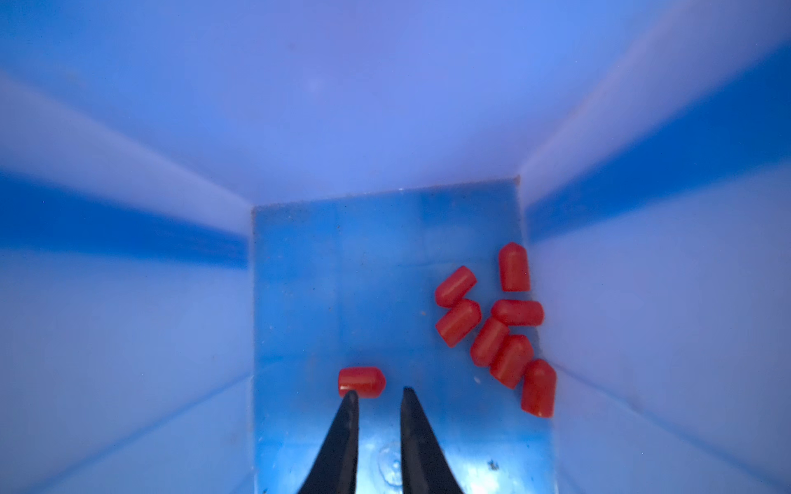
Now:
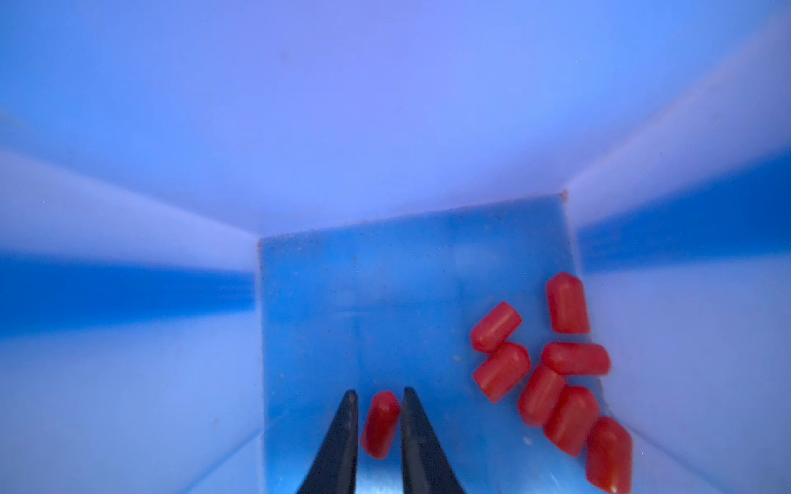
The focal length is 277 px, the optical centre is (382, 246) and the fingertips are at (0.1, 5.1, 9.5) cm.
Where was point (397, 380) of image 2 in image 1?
[372, 333]
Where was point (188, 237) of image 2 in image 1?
[194, 196]
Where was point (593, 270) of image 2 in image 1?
[535, 241]
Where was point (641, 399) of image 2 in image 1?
[562, 339]
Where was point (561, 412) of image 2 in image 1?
[504, 354]
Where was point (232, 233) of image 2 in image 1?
[230, 198]
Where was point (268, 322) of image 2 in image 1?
[258, 281]
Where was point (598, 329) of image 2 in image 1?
[537, 288]
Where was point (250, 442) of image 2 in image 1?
[241, 382]
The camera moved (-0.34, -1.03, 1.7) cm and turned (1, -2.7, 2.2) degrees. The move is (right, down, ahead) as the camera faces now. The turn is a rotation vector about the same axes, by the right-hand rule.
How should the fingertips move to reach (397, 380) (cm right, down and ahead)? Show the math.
Same point in image 1: (372, 333)
Lens distortion: small
Corrected for the turn = (372, 333) rotated by (-1, 2.7, -2.2) degrees = (388, 338)
Parallax in y = 338 - 380 = -42 px
Pixels from centre = 338 - 246 = 92 px
Depth = (focal length · move down - pixels from centre · move ahead) / parallax = (277 · (-1.03) - 92 · 1.7) / (-42) = (-285.31 - 156.4) / (-42) = -441.71 / (-42) = 10.5 cm
Right of the camera ≈ 0.6 cm
Down from the camera ≈ 4.8 cm
From the fingertips = (right, down, depth) - fingertips = (0.6, 4.8, 10.5) - (0.1, 5.1, 9.5) = (0.5, -0.3, 1.0) cm
Is that point where the fingertips would close? maybe
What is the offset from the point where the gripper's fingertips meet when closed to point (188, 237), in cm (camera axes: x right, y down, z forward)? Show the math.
Same point in image 1: (194, 196)
Lens distortion: small, but non-square pixels can throw off triangulation
Estimated depth ≈ 8.9 cm
Right of the camera = (x - centre x) · depth / focal length = (188 - 382) · 8.9 / 277 = -6.2 cm
Down from the camera = (y - centre y) · depth / focal length = (237 - 246) · 8.9 / 277 = -0.3 cm
From the fingertips = (right, down, depth) - fingertips = (-6.2, -0.3, 8.9) - (0.1, 5.1, 9.5) = (-6.3, -5.4, -0.6) cm
Is that point where the fingertips would close? no
